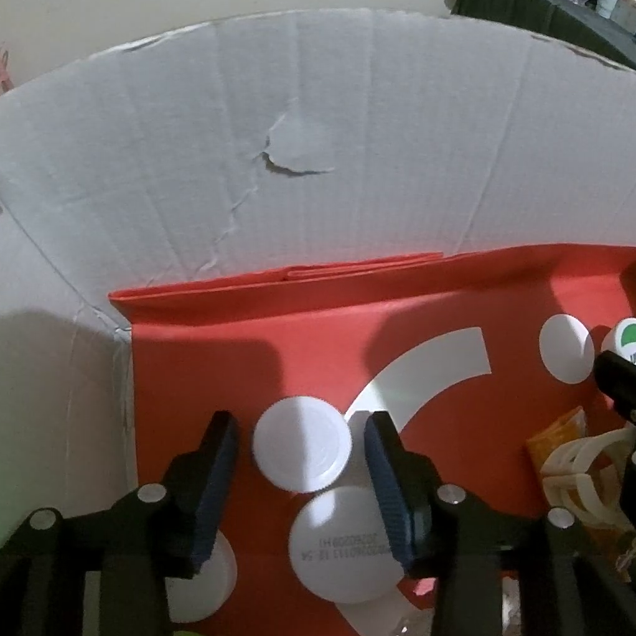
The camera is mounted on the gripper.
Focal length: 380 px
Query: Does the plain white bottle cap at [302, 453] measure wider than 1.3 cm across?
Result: Yep.
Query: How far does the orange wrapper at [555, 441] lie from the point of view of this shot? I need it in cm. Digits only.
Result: 11.3
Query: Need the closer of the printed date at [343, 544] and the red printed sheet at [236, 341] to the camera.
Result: printed date
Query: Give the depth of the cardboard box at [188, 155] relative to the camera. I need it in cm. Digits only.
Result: 7.7
